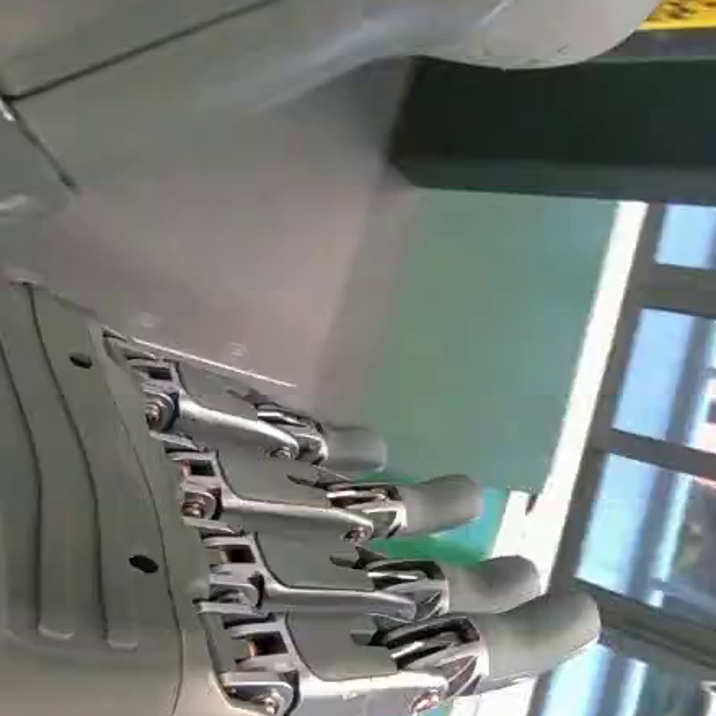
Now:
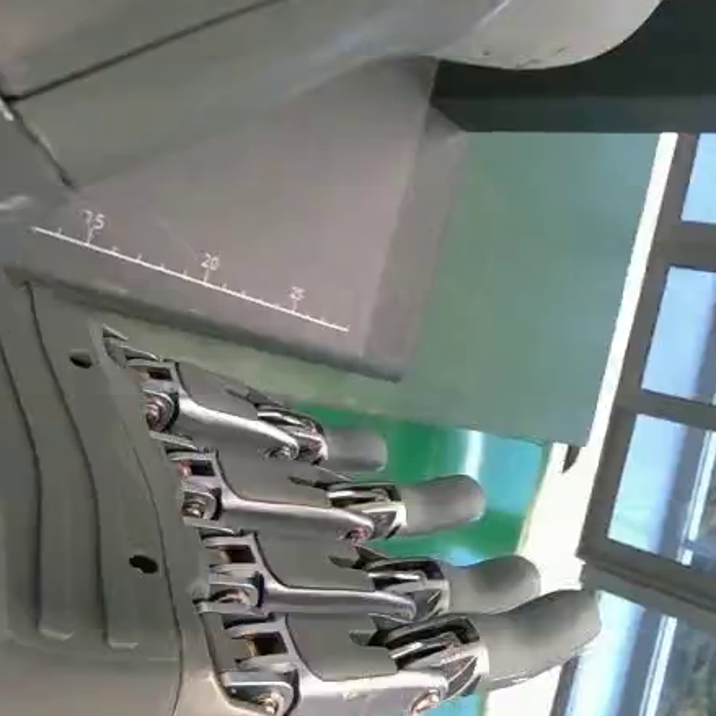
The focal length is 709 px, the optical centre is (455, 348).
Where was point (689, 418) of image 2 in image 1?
[660, 458]
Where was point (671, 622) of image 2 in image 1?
[639, 664]
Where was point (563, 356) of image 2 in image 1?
[523, 401]
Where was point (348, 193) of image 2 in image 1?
[297, 244]
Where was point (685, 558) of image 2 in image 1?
[655, 600]
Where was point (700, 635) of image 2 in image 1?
[669, 677]
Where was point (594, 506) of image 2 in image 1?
[564, 545]
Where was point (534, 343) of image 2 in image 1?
[492, 388]
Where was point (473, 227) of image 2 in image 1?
[429, 276]
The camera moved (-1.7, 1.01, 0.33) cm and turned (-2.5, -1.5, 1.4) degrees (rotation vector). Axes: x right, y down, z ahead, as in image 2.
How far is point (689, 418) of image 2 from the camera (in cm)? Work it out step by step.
In image 1: (660, 458)
Lens distortion: small
With the camera's turn undone = (660, 458) rotated by (2.5, 1.5, -1.4) degrees = (681, 422)
Shift in x = 681 - 689 = -8 px, too small to triangulate
Depth ≈ 216.2 cm
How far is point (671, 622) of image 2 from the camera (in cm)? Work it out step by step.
In image 1: (639, 664)
Lens distortion: small
With the camera's turn undone = (639, 664) rotated by (2.5, 1.5, -1.4) degrees = (663, 625)
Shift in x = 663 - 671 = -8 px, too small to triangulate
Depth ≈ 202.6 cm
